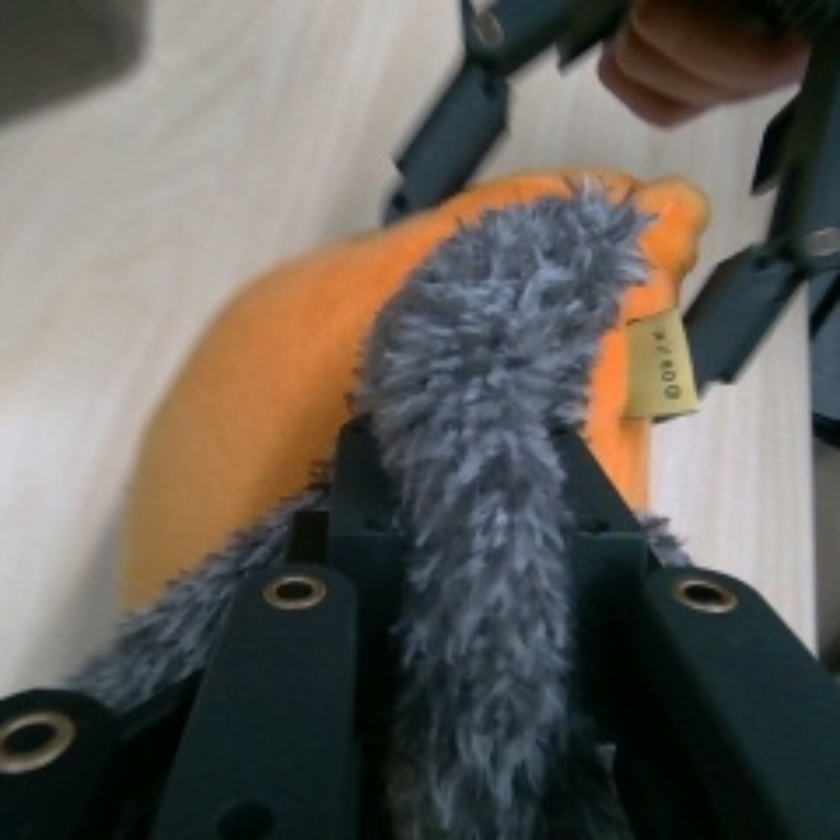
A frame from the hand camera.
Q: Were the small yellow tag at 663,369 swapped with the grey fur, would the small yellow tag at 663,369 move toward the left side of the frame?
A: yes
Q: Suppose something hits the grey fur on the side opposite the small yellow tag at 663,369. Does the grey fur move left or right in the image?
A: right
